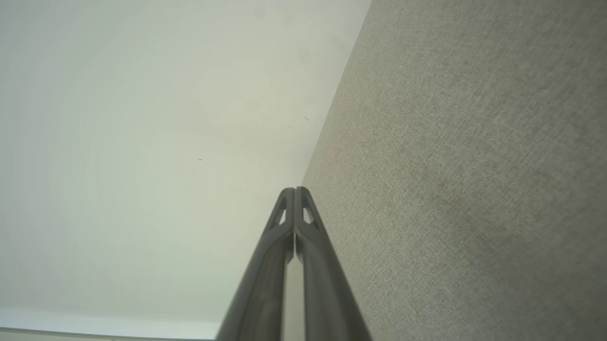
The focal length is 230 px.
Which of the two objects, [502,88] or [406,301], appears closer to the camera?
[502,88]

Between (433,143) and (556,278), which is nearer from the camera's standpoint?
(556,278)

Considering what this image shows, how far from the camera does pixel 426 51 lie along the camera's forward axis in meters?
0.214

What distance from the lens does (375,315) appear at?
21.3 cm

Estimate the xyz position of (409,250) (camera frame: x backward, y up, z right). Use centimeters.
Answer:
(-18.9, -5.1, 8.6)

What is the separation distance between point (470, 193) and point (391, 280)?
99 millimetres

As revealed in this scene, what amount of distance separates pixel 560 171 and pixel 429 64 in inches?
5.66

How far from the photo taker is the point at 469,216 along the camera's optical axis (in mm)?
148

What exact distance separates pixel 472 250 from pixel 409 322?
0.254 ft

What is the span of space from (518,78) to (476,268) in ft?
0.382

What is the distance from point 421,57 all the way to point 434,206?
14.7cm

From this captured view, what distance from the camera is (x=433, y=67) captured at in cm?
20.2

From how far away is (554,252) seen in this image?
4.19 inches

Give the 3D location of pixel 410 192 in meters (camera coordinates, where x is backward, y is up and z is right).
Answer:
(-0.199, -0.004, 0.091)

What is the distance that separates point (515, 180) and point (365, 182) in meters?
0.151

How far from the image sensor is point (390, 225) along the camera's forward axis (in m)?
0.216

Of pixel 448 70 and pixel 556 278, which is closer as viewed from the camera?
pixel 556 278

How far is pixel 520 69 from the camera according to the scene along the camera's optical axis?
0.433 ft

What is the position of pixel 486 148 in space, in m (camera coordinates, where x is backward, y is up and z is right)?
(-0.144, 0.025, 0.115)

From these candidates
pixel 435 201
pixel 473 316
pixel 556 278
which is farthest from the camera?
pixel 435 201

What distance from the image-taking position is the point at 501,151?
13.6 cm

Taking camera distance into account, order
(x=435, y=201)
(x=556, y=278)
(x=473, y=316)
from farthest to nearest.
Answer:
1. (x=435, y=201)
2. (x=473, y=316)
3. (x=556, y=278)

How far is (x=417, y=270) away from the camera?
0.179 metres
